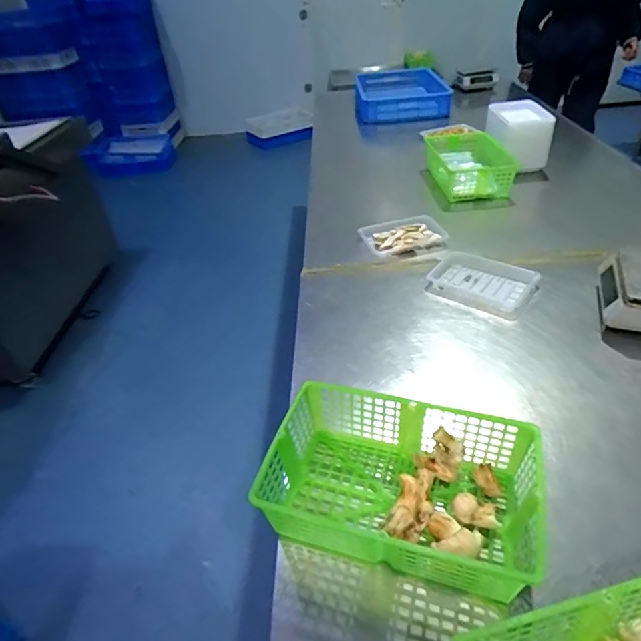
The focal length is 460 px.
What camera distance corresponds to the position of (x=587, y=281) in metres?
1.004

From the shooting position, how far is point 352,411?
27.98 inches

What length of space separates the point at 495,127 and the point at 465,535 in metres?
1.366

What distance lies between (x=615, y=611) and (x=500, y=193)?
3.728ft

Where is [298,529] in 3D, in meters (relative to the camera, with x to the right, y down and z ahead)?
(-0.030, 0.283, 0.625)

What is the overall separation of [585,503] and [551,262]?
0.627m

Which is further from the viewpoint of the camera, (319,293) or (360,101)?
(360,101)

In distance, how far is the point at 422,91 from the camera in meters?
2.344

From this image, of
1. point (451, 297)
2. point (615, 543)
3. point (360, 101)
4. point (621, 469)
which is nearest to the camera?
point (615, 543)

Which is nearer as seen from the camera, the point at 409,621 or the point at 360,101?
the point at 409,621

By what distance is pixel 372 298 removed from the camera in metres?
1.035

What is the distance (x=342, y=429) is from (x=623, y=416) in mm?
449

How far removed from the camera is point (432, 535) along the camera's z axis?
1.959ft

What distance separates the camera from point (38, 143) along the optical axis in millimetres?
1761

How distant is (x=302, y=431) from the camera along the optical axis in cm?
72.6

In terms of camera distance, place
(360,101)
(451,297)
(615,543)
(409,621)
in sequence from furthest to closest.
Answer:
(360,101)
(451,297)
(615,543)
(409,621)

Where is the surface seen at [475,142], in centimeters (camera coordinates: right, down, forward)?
(53.8, -62.0, 161.1)

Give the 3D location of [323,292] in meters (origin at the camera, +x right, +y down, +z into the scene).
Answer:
(0.007, -0.065, 1.056)

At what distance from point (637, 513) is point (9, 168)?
1963mm

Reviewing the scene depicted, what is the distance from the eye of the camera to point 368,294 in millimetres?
1047

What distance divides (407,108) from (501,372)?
1.582 m

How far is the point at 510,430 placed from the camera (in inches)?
24.96

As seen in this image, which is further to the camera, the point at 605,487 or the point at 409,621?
the point at 605,487
